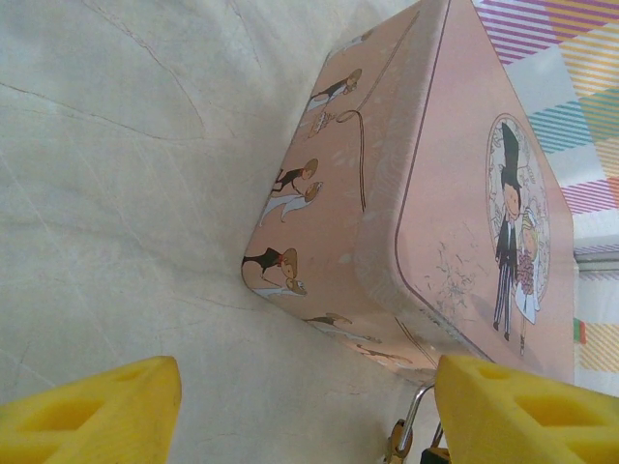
### What distance is the surface at 448,294 from the camera at? (in inches) Format: JSON
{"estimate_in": 5.8}

### What is the distance between the surface at 259,387 and the padlock near 410,430, measured point to point? (in inches) Format: JSON
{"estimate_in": 4.6}

### Looking at this photo, is the surface at 439,60 or the padlock near 410,430 farther from where the picture was taken? Format: JSON
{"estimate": "padlock near 410,430"}

### What's the camera's distance to the surface at 349,74? (in inches) Format: JSON
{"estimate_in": 8.1}

### Guess how far the surface at 191,294 is from the lens. (in inches) Format: JSON
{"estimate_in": 6.5}

### How much farther into the scene does the surface at 601,118 lie than the surface at 259,387? (in inches) Format: JSON
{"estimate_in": 11.3}

### distance from the surface at 601,118 to the surface at 439,60? (in inches) Format: JSON
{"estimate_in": 17.4}

### Work out how far the surface at 183,388 is from the camera's viewpoint. (in inches) Format: JSON
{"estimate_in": 6.2}

